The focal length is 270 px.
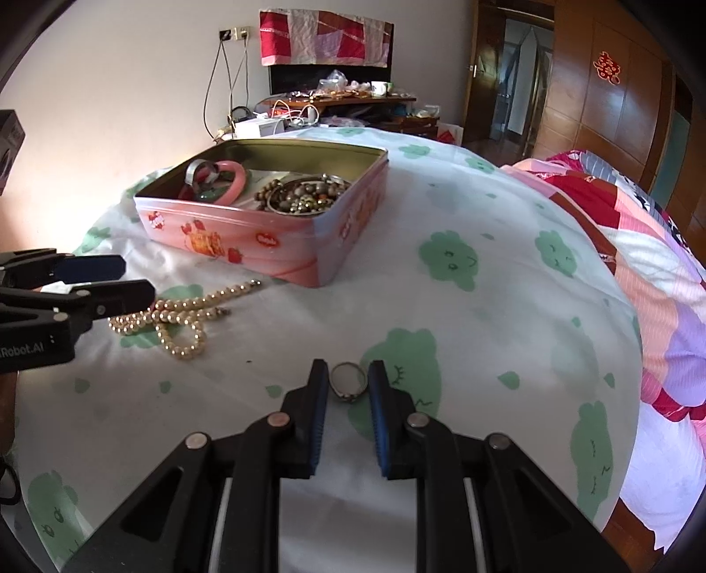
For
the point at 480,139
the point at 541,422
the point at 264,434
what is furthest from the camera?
the point at 480,139

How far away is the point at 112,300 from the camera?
9.5 cm

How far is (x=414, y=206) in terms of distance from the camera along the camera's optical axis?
0.230 meters

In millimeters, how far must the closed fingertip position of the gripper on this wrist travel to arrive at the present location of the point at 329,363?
10

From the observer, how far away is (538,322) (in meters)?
0.139

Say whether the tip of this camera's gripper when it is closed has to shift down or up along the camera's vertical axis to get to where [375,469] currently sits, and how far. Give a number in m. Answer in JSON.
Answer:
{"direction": "down", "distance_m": 0.032}

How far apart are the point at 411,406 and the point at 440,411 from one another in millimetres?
34

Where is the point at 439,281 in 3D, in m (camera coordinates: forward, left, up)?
(0.164, -0.060, 0.012)

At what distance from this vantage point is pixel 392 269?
173 mm

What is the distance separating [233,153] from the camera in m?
0.272

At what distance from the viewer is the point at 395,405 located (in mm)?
86

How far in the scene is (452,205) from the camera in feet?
0.769

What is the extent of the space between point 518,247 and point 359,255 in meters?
0.137

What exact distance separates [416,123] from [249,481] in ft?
6.291

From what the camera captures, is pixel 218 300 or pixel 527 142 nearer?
pixel 218 300

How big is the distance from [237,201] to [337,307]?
6.51 inches

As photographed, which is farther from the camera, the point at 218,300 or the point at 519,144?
the point at 519,144

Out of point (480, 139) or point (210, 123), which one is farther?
point (480, 139)

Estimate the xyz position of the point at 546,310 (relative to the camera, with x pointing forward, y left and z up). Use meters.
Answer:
(0.145, -0.135, -0.007)

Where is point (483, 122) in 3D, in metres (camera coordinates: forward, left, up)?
(2.563, -1.772, 2.279)

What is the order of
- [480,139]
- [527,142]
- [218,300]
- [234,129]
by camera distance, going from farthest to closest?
[527,142] → [480,139] → [234,129] → [218,300]

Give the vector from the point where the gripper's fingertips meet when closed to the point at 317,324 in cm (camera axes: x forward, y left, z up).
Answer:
(1.6, 1.6, 2.4)

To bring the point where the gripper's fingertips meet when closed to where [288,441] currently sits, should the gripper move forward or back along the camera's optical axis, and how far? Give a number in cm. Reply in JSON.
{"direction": "back", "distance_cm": 5.7}

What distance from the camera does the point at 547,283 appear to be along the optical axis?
16.2 centimetres

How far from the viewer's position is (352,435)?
105mm

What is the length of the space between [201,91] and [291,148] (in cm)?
131.4

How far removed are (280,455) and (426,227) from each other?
19.4 cm
